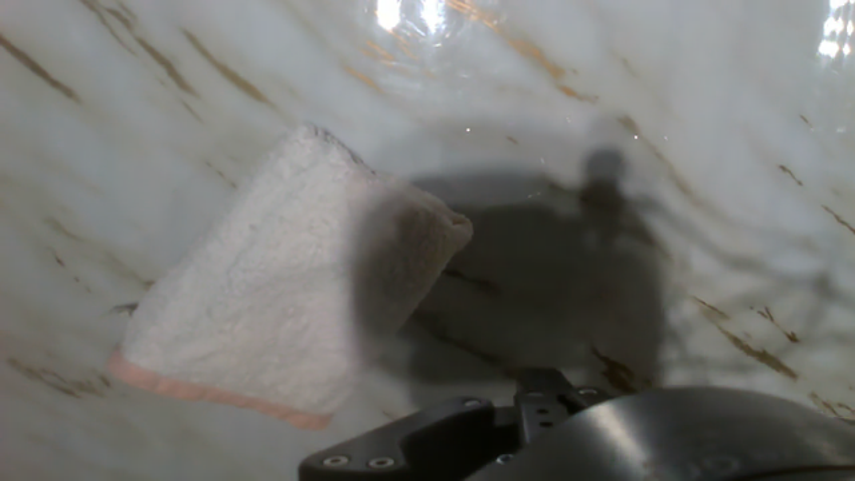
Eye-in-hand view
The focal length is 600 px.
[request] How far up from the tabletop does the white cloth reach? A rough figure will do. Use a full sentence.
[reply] In this pose, the height of the white cloth is 8 centimeters.
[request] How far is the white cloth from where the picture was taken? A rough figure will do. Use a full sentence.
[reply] Seen from the camera, the white cloth lies at a depth of 35 centimeters.
